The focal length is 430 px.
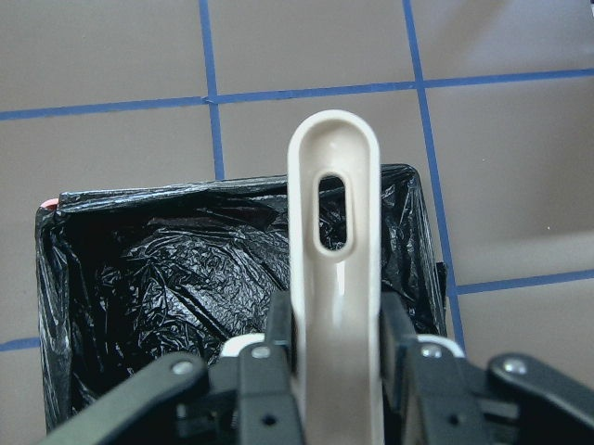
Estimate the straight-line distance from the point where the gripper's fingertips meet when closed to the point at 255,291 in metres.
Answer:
0.268

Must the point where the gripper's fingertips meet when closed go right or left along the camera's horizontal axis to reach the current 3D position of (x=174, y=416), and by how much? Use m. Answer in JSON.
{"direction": "left", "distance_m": 0.041}

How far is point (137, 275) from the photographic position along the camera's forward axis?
16.17 inches

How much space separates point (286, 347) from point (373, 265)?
0.045 meters

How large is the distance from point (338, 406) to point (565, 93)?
1.677ft

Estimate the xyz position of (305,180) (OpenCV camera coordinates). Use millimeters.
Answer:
(1, -15, 159)

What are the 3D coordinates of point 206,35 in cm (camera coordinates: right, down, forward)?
(-11.1, -21.1, 49.3)

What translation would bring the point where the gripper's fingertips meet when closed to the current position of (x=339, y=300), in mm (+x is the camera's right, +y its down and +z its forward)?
(2, -8, 5)

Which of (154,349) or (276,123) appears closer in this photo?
(154,349)

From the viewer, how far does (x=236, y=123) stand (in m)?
0.482

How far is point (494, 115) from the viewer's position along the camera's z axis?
504mm

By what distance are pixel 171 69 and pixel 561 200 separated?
46.7 cm

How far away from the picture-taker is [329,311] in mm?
164

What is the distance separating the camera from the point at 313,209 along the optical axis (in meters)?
0.165

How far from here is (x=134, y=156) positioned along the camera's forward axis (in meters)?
0.471

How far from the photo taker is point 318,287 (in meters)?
0.166

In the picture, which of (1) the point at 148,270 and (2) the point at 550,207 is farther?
(2) the point at 550,207

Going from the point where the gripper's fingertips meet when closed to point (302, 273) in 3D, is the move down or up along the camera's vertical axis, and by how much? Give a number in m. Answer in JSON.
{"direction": "up", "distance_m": 0.021}

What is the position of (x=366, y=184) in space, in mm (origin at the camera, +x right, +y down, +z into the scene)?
(22, -13, 157)

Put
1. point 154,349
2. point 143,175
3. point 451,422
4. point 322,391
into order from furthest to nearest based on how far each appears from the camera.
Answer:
point 143,175, point 154,349, point 322,391, point 451,422

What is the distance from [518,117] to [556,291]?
0.204 meters

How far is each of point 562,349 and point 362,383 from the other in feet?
1.400

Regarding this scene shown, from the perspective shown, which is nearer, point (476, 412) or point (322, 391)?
point (476, 412)

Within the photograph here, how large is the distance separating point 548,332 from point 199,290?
0.380 meters

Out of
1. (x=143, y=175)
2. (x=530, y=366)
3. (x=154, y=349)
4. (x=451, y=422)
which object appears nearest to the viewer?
(x=451, y=422)

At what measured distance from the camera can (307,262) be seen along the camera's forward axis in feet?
0.543

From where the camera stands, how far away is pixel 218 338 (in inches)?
16.19
